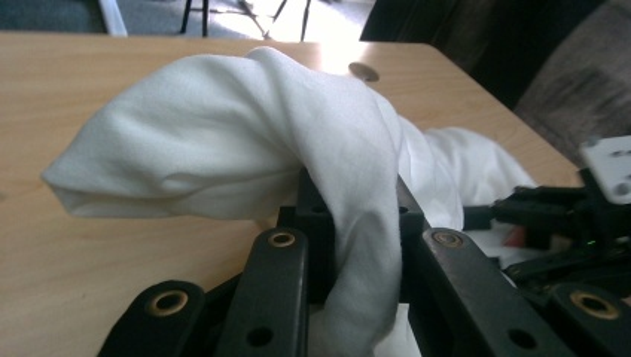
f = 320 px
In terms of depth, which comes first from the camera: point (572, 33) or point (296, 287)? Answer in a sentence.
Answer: Point (296, 287) is closer to the camera.
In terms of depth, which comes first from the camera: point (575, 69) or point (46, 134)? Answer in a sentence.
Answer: Point (46, 134) is closer to the camera.
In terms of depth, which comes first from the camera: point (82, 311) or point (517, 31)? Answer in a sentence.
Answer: Point (82, 311) is closer to the camera.
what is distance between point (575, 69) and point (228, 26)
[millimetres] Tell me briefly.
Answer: Around 1586 mm.
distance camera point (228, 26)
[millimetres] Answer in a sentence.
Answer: The camera is 1751 mm from point (228, 26).
